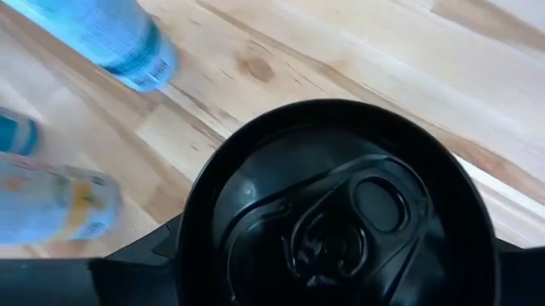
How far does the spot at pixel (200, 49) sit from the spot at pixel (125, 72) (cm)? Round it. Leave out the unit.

7

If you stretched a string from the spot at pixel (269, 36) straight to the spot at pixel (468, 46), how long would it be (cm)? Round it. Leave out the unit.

16

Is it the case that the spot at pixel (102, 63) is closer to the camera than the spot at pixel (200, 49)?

Yes

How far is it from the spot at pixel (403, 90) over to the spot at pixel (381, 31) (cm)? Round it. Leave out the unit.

6

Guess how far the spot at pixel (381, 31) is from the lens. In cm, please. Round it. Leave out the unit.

23

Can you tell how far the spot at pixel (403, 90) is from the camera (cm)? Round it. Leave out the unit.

21

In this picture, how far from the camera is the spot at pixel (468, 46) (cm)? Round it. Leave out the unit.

21

